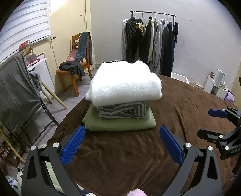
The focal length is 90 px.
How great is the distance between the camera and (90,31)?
4.557 ft

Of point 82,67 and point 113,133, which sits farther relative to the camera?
point 82,67

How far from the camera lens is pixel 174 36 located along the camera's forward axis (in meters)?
0.71

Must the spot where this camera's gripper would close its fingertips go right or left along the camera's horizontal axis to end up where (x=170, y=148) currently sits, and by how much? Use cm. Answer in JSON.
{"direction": "right", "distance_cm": 5.4}

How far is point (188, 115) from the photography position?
42.9 centimetres

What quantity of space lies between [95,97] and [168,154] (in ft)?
1.20

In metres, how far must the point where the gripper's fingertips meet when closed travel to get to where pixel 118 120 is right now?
0.23

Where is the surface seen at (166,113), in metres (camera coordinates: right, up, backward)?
(0.247, -0.071, -0.445)

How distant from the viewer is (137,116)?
37.3cm

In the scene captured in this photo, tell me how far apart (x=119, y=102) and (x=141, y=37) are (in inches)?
41.10

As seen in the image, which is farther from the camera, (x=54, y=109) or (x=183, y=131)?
(x=54, y=109)

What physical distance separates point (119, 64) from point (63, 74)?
962mm

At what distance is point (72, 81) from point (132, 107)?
3.358ft

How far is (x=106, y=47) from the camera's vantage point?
61.27 inches

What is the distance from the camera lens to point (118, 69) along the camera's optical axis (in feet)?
1.24

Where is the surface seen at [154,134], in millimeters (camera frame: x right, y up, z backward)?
(148, -150, -361)

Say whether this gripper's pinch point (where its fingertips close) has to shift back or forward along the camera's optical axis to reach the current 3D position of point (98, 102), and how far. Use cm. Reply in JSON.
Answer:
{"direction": "forward", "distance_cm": 17.1}

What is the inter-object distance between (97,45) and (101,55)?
0.791 feet

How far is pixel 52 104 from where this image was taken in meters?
1.09

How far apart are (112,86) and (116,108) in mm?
88

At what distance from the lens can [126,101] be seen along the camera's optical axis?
31.8cm

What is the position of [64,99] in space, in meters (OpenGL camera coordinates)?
(-0.840, 0.003, -1.173)

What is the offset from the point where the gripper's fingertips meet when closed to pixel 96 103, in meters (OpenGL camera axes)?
(-0.082, 0.023, -0.172)

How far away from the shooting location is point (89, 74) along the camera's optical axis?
1.32 meters

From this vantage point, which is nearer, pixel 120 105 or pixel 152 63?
pixel 120 105
